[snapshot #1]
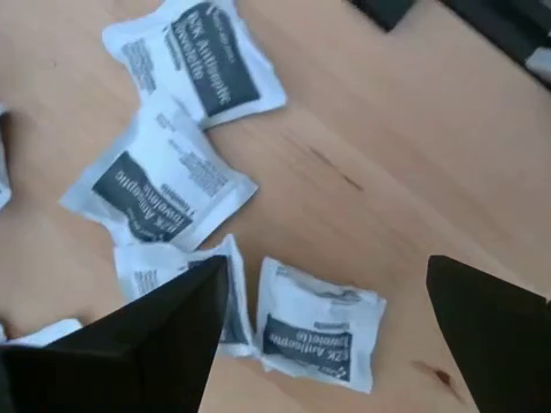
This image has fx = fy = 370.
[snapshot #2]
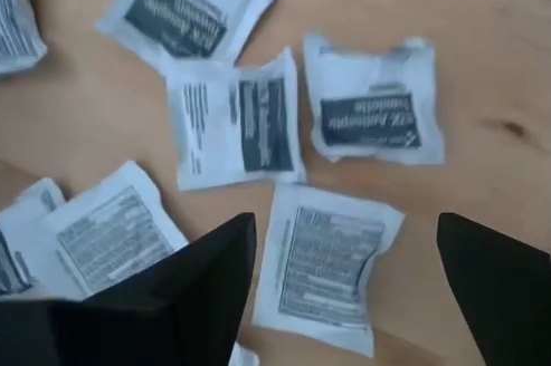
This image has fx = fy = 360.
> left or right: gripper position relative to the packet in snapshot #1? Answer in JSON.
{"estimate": "right"}
